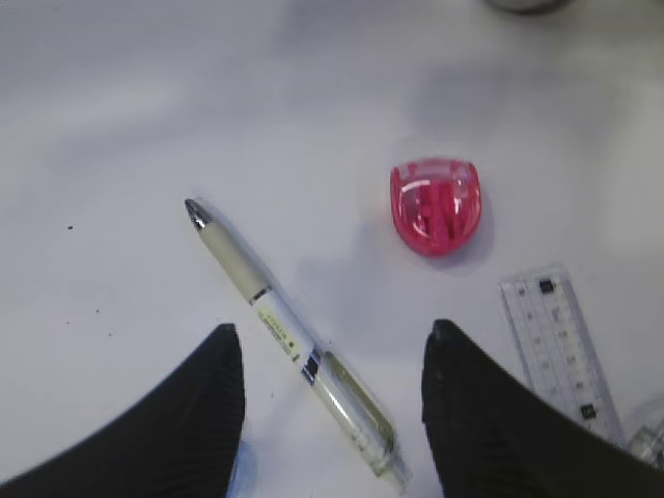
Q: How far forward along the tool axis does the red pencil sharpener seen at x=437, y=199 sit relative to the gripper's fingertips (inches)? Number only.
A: 4.0
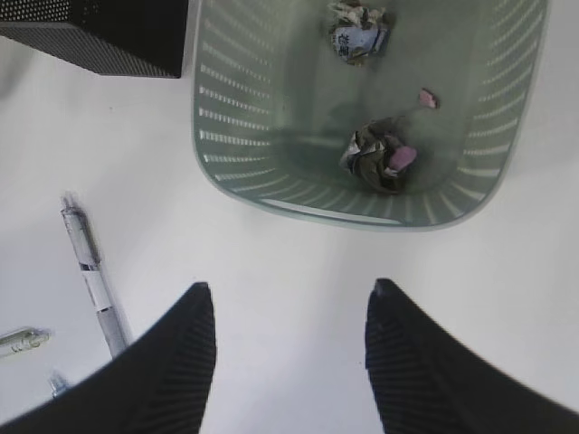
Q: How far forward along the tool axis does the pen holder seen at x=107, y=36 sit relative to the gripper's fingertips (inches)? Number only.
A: 6.6
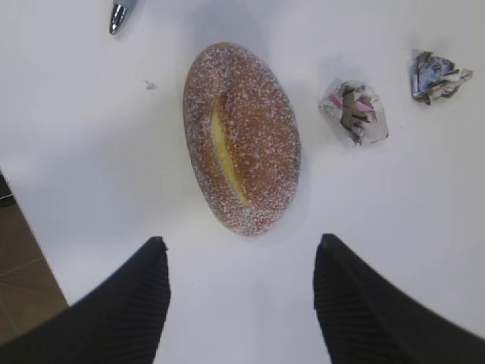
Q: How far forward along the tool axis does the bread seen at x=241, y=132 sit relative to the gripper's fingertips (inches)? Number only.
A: 3.1
